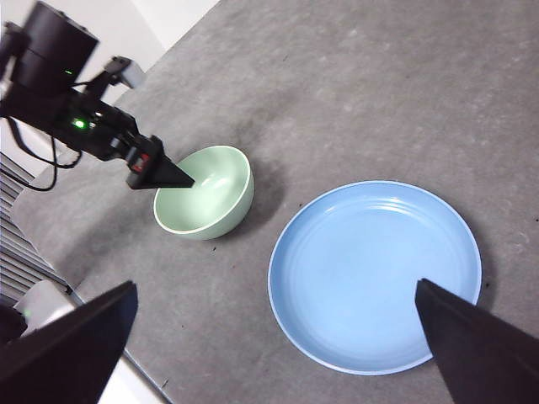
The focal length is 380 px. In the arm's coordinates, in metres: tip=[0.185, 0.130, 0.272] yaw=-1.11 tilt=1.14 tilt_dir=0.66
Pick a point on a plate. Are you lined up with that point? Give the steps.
Plate: at (375, 273)
Spot straight below the gripper: below the picture
Offset right in the picture ≈ 0.005 m
Offset up in the picture ≈ 0.136 m
Picture right, in the arm's axes = (cos(yaw), sin(yaw)) = (cos(-1.11), sin(-1.11)) = (0.445, -0.896)
Picture up, in the arm's axes = (-sin(yaw), cos(yaw)) = (0.896, 0.445)
Move = offset right · picture right + offset up · picture up = 0.005 · (0.445, -0.896) + 0.136 · (0.896, 0.445) = (0.124, 0.056) m
Target = tip + move = (0.185, 0.130) + (0.124, 0.056) = (0.309, 0.186) m
Length of the move = √(0.124² + 0.056²) = 0.136 m
Lined up (within 0.02 m)? 0.136 ≥ 0.02, so no
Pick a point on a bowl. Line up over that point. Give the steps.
Bowl: at (207, 194)
Spot straight below the gripper: below the picture
Offset right in the picture ≈ -0.197 m
Offset up in the picture ≈ 0.296 m
Picture right, in the arm's axes = (cos(yaw), sin(yaw)) = (cos(-1.11), sin(-1.11)) = (0.445, -0.896)
Picture up, in the arm's axes = (-sin(yaw), cos(yaw)) = (0.896, 0.445)
Move = offset right · picture right + offset up · picture up = -0.197 · (0.445, -0.896) + 0.296 · (0.896, 0.445) = (0.178, 0.308) m
Target = tip + move = (0.185, 0.130) + (0.178, 0.308) = (0.363, 0.438) m
Length of the move = √(0.178² + 0.308²) = 0.356 m
Lined up already (within 0.02 m)? 0.356 ≥ 0.02, so no
